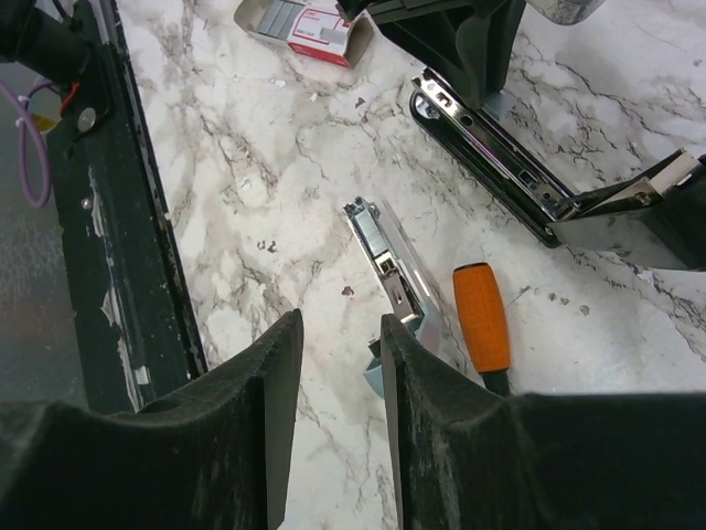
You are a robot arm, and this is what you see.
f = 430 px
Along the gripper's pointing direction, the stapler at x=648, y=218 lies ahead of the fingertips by 0.8 centimeters.
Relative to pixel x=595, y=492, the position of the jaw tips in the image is higher.
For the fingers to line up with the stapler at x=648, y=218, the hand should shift 8.9 centimeters right.
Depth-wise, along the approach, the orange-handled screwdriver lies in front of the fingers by 6.6 centimeters.
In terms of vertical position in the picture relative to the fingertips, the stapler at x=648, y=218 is further up.
